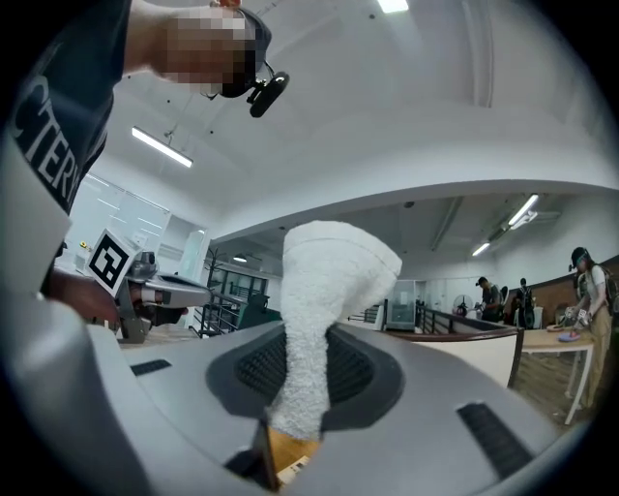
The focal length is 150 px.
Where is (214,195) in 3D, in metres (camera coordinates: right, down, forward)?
(-2.334, -1.245, 3.043)

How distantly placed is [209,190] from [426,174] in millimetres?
3996

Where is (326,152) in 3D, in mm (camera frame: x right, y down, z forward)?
(211, -1296, 1803)

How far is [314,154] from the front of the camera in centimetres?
192.3

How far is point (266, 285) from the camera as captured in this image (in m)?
5.95

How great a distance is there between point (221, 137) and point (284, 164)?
1401 mm

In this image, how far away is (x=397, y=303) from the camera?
5.85 metres

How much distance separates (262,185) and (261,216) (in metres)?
0.73

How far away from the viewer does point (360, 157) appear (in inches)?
57.93

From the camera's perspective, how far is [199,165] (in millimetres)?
2501

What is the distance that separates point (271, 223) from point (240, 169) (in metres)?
1.89

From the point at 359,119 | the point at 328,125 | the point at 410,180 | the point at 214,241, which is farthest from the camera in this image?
the point at 214,241

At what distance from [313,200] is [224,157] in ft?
8.05

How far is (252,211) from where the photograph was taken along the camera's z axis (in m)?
2.28

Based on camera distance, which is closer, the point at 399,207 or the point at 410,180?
the point at 410,180

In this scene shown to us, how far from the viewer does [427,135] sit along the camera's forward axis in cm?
108.3

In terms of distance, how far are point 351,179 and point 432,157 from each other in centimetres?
84.7

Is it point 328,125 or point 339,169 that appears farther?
point 328,125

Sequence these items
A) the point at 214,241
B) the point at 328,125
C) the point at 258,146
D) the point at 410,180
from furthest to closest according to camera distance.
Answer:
the point at 214,241 > the point at 258,146 > the point at 328,125 > the point at 410,180

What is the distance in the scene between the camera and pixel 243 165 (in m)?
2.75

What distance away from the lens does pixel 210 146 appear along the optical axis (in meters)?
2.25

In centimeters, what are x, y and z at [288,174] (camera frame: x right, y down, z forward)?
(-34.1, -109.6, 208.1)

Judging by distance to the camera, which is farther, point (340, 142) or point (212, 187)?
point (212, 187)
